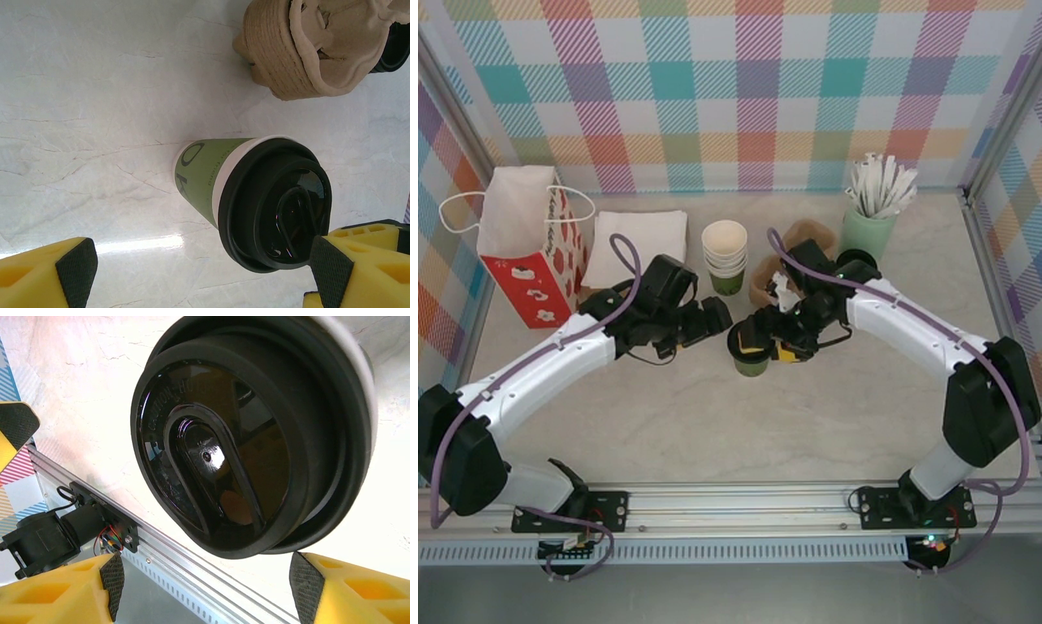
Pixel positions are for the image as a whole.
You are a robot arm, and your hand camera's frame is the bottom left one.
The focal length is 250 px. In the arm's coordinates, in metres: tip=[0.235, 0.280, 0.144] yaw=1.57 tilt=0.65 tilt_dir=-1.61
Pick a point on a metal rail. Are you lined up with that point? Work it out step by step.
Metal rail: pixel (166, 566)
Spot straight below the gripper: (226, 544)
Gap right in the image ≈ -0.189 m
Gap up in the image ≈ -0.236 m
Image right, in the arm's axes = (cos(yaw), sin(yaw)) = (cos(1.57), sin(1.57)) = (0.001, 1.000)
Image up, in the arm's axes = (-sin(yaw), cos(yaw)) = (-1.000, 0.001)
Move = gap right × image right + gap up × image up = -0.189 × (0.001, 1.000) + (-0.236) × (-1.000, 0.001) = (0.236, -0.189) m
New position = tip + move = (0.235, 0.280) + (0.236, -0.189) = (0.471, 0.091) m
Length of the move = √(0.236² + (-0.189)²) = 0.302 m
Lined up (within 0.02 m)? 0.302 ≥ 0.02, so no
